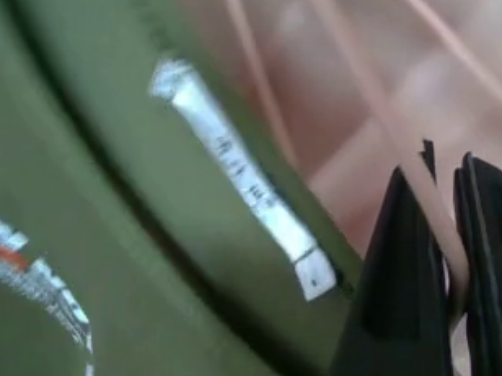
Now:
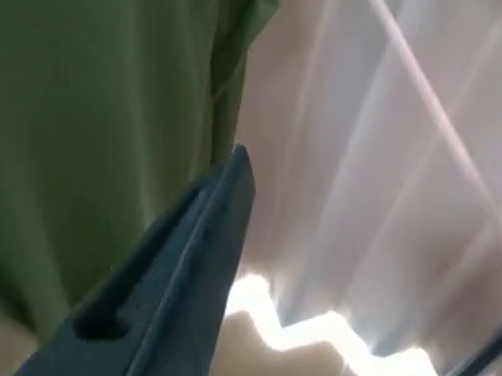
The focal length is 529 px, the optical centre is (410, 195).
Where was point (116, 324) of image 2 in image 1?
on the gripper
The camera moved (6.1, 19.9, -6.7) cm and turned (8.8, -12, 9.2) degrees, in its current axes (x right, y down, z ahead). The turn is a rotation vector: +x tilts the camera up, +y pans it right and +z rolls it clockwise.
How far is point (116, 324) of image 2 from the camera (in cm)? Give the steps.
In image 1: it moves with the camera, so can't triangulate
Depth by eye ≈ 10.6 cm
